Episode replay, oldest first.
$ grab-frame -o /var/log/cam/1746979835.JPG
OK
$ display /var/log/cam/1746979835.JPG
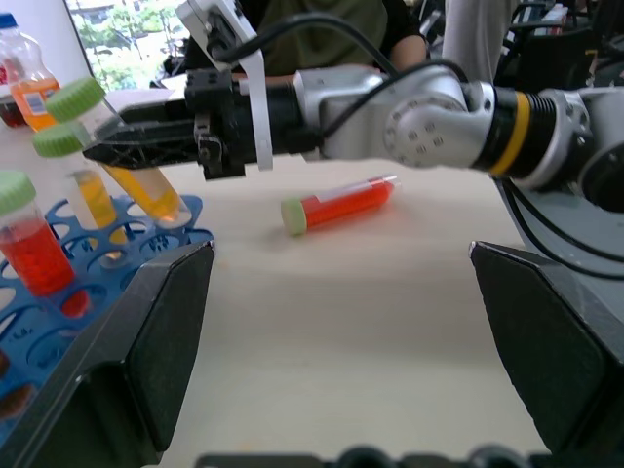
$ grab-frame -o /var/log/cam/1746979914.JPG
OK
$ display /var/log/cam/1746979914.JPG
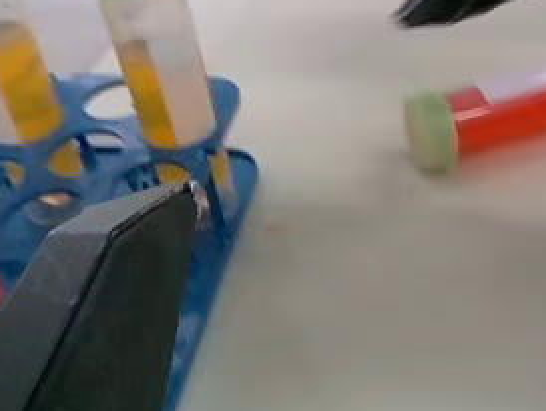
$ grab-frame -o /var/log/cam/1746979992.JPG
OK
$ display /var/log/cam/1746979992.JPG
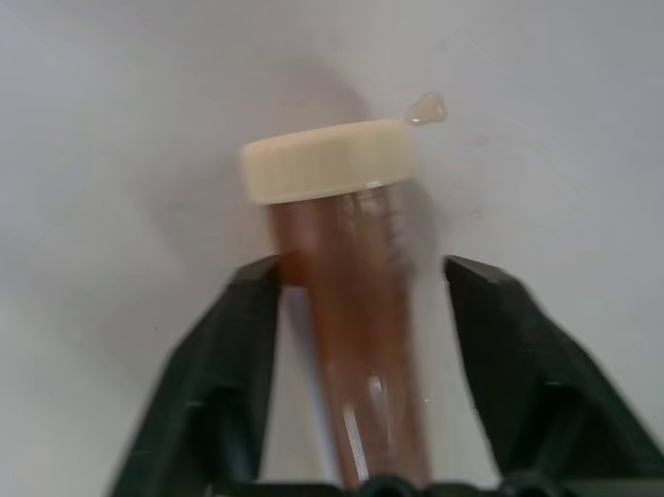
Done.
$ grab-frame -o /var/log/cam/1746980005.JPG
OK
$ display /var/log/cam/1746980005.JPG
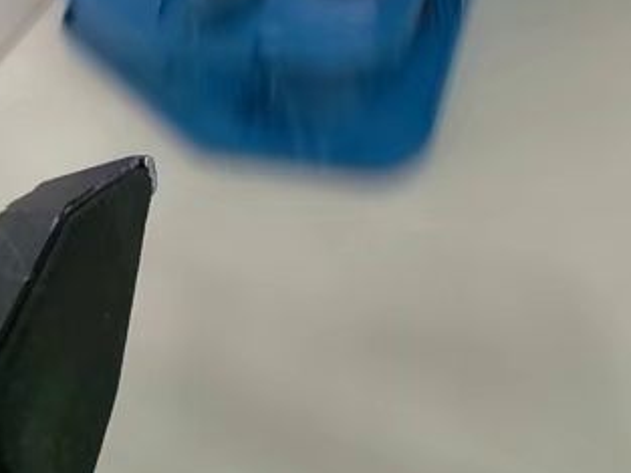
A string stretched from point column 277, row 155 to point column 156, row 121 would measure 4.3 cm.
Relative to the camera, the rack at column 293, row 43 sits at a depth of 18.1 cm.
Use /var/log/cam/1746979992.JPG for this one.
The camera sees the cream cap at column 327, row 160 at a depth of 8.1 cm.
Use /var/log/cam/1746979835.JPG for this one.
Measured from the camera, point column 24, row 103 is 56.3 cm away.
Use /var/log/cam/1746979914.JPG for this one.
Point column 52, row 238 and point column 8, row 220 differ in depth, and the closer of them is point column 52, row 238.
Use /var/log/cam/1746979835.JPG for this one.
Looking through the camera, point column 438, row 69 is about 23.9 cm away.
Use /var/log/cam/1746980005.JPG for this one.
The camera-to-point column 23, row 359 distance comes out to 6.8 cm.
